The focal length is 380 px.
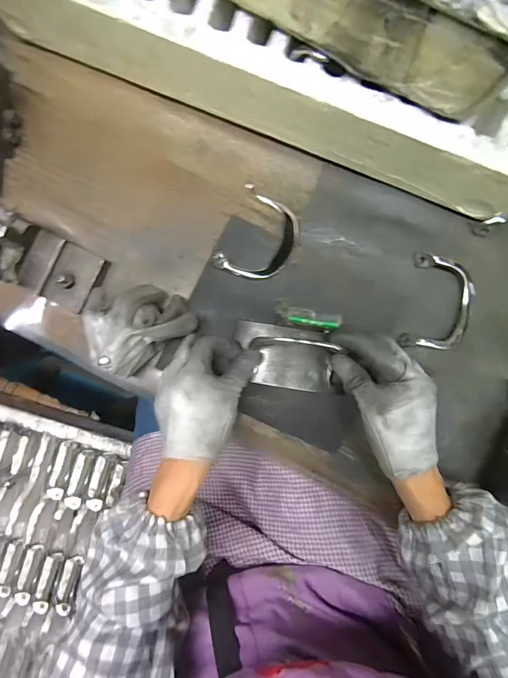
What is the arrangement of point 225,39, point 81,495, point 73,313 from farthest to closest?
1. point 81,495
2. point 73,313
3. point 225,39

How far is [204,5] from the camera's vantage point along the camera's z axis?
1.049 ft

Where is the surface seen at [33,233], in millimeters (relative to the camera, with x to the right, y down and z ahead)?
(-212, -101, 364)

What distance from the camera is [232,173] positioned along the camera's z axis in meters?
0.410

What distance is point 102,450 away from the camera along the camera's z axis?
622 millimetres

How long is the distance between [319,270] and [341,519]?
28.6 centimetres

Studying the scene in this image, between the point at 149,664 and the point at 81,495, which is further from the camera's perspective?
the point at 81,495

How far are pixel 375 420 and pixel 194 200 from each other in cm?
28.9

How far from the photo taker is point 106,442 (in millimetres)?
619

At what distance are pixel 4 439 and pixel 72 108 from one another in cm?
54.1

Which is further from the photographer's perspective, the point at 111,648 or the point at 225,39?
the point at 225,39

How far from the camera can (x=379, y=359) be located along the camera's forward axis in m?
0.319

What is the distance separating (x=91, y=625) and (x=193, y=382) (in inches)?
8.00

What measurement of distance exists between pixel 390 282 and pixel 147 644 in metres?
0.398

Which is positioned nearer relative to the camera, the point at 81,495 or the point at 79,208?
the point at 79,208

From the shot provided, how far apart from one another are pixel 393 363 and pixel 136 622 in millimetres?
291

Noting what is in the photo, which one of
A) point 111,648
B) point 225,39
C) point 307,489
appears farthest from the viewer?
point 307,489

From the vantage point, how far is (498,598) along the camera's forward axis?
11.45 inches

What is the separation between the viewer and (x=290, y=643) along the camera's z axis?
34.4 cm

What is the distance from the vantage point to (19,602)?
61.4 cm

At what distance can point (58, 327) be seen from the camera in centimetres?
39.0

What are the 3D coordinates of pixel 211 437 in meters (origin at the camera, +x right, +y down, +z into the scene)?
(-0.036, 0.085, 0.321)

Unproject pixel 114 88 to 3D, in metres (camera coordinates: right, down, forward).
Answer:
(-0.151, -0.269, 0.413)
